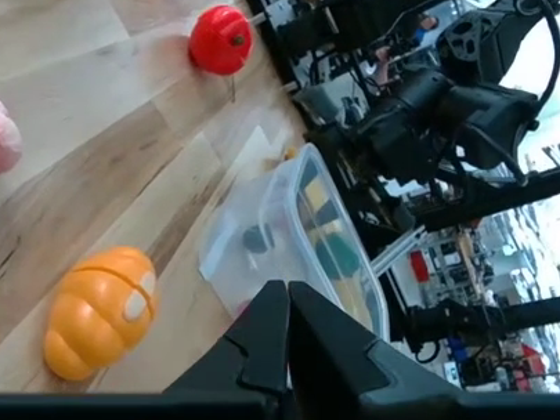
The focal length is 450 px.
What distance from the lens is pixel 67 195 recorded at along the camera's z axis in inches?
8.66

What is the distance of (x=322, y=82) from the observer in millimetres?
707

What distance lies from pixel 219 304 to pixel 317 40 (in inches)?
19.26

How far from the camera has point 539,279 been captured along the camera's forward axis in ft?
13.057

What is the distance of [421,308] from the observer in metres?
0.901

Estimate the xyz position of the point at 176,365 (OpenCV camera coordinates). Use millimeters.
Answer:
(-61, 91, 254)

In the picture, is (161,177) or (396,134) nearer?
(161,177)

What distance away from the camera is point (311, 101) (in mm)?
702

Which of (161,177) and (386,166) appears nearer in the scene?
(161,177)

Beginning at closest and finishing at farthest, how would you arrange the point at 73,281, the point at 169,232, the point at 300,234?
1. the point at 73,281
2. the point at 300,234
3. the point at 169,232

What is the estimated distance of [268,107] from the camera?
1.900 feet

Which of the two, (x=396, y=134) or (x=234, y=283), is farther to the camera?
(x=396, y=134)

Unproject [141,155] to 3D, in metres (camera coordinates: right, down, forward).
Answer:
(-0.091, -0.036, 0.291)

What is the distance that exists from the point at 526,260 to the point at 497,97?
415.7cm

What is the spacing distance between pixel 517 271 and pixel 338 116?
403.4cm

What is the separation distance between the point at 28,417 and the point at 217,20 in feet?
1.328

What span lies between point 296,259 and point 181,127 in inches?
5.98

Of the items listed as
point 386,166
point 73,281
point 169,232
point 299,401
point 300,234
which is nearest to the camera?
point 299,401

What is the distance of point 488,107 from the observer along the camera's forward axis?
1.541 feet

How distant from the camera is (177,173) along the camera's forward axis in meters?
0.326

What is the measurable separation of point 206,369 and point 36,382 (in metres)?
0.150

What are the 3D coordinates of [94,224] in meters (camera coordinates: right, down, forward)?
(-0.099, 0.008, 0.232)

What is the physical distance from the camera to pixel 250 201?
12.22 inches
